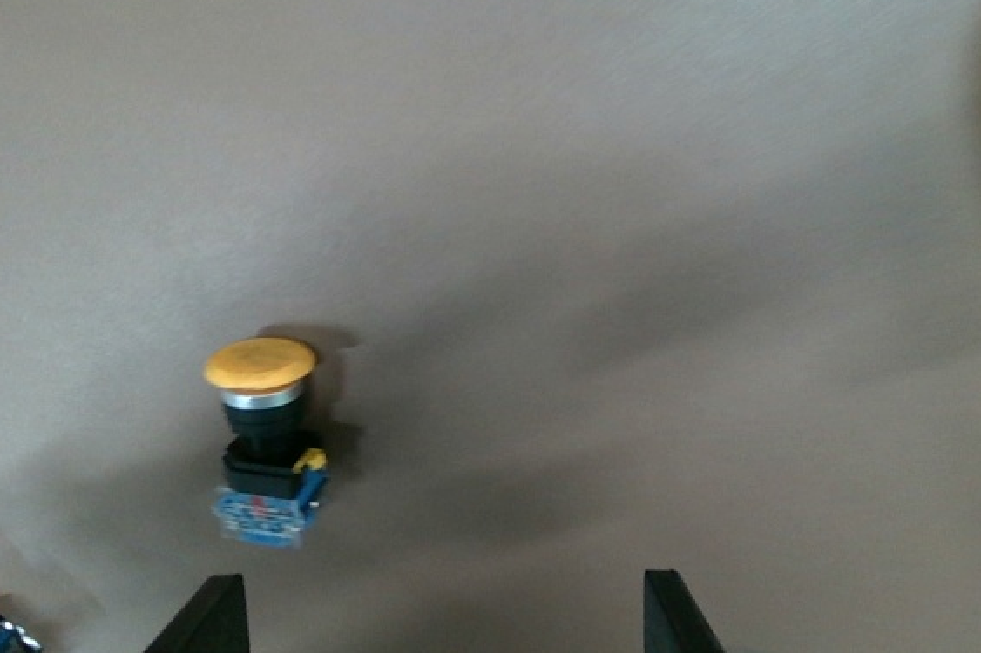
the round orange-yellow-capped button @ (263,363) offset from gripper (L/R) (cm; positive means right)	-7
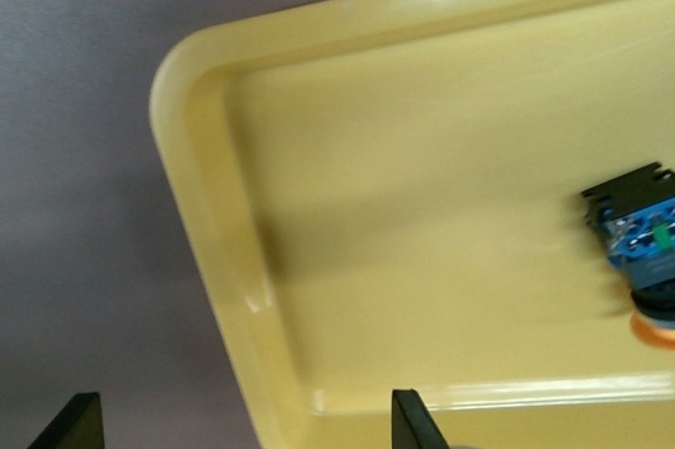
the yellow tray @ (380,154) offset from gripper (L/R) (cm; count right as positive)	+6
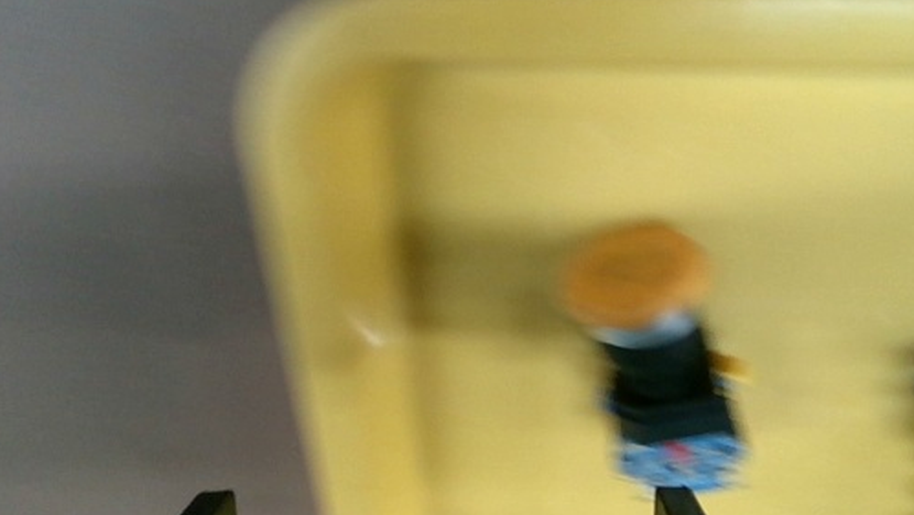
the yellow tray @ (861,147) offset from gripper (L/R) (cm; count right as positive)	+10
